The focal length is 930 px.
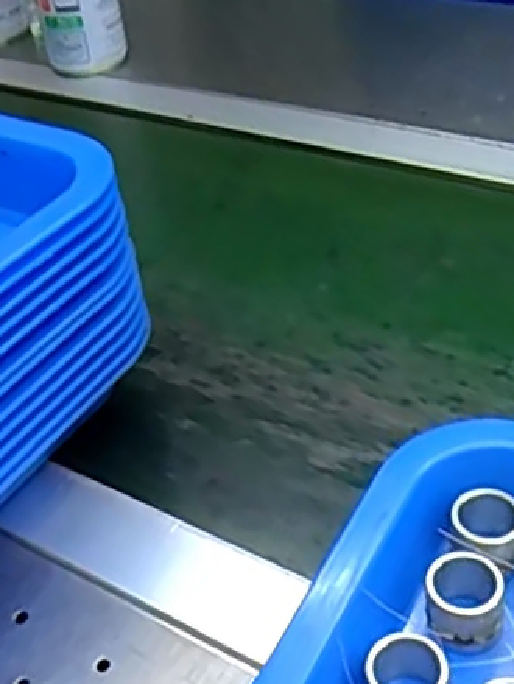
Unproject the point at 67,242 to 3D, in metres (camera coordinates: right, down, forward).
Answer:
(-0.070, -0.037, 0.346)

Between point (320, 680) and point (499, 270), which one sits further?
point (499, 270)

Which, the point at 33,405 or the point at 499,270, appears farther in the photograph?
the point at 499,270

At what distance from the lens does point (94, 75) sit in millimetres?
729

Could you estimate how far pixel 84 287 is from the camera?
1.187 ft

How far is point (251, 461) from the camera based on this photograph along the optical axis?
40.3 cm

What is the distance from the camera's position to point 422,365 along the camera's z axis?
1.430ft

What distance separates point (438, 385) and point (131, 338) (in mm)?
140

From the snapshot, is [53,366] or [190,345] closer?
[53,366]

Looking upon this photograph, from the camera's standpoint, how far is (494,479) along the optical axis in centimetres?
33.2

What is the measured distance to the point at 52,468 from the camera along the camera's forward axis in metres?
0.403

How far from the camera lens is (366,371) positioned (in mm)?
439

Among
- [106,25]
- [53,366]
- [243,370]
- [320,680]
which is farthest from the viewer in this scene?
[106,25]

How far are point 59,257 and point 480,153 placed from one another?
329 mm

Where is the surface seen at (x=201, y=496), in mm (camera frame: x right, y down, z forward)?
(-23, 65, 393)

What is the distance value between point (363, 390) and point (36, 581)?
167 millimetres

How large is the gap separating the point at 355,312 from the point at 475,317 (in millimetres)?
59

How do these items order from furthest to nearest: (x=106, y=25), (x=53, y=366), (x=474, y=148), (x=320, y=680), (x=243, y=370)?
(x=106, y=25) → (x=474, y=148) → (x=243, y=370) → (x=53, y=366) → (x=320, y=680)

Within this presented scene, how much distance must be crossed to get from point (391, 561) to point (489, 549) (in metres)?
0.035

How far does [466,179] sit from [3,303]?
0.337 m

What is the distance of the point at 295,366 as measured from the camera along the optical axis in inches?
17.64

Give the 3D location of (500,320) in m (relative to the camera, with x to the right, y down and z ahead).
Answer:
(0.118, -0.011, 0.453)

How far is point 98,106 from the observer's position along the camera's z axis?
73.7 centimetres
